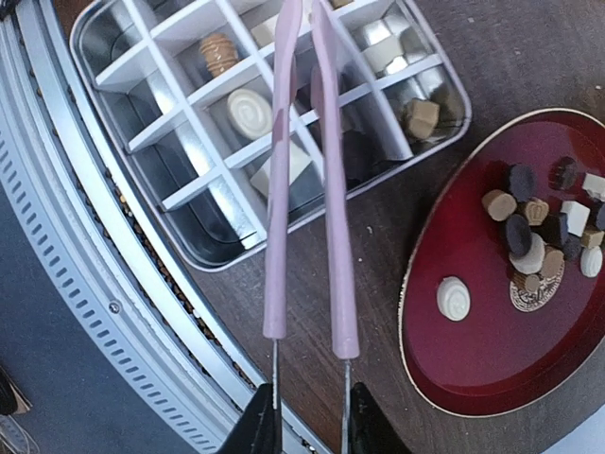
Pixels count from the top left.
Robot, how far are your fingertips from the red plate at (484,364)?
0.260 meters
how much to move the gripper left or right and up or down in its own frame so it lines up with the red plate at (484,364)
0.174 meters right and 0.147 meters down
